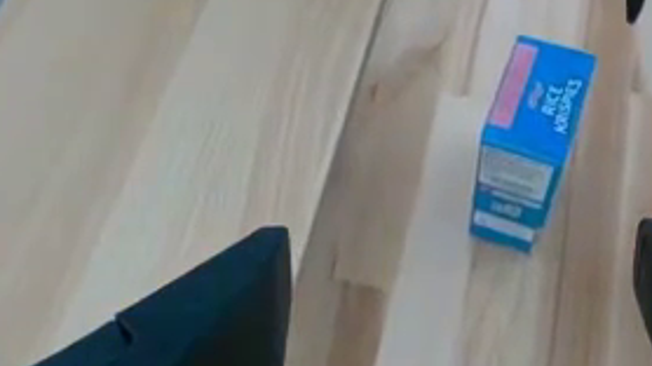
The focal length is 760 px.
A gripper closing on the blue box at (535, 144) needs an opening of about 4 centimeters.
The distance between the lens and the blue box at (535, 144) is 38 centimeters.
